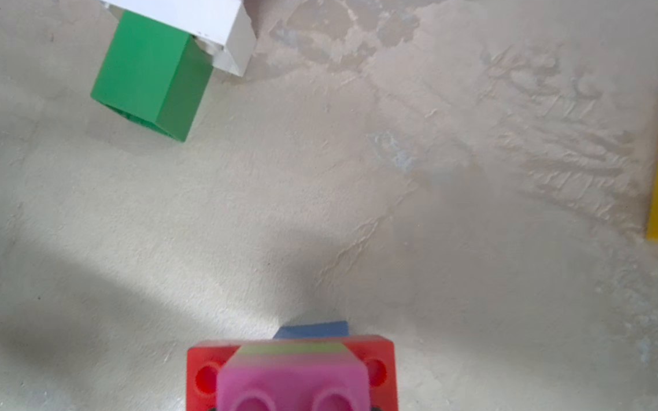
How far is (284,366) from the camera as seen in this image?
0.082m

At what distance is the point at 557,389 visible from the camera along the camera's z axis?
0.180m

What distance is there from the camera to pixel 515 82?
19.2cm

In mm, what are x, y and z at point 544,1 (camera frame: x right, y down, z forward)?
(100, -89, 195)

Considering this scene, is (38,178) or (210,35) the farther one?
(38,178)

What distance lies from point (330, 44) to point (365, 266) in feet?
0.336

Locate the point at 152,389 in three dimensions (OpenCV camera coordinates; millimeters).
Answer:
(-85, 83, 179)

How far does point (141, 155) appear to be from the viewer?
0.191 meters

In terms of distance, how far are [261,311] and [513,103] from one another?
14.9 cm

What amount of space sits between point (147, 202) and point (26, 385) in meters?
0.104

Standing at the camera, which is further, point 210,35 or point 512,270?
point 512,270

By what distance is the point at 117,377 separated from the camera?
0.180 meters

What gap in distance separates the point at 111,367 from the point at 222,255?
75mm

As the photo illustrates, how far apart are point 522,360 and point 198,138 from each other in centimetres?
18.0

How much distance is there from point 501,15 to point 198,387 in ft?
0.653

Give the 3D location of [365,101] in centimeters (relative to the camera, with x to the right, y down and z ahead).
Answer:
(1.7, -4.7, 19.2)

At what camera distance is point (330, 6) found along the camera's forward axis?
197 millimetres

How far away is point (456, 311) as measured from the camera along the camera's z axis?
0.183 m

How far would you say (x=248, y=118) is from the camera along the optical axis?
19.2 cm

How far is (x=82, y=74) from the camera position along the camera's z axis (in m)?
0.195
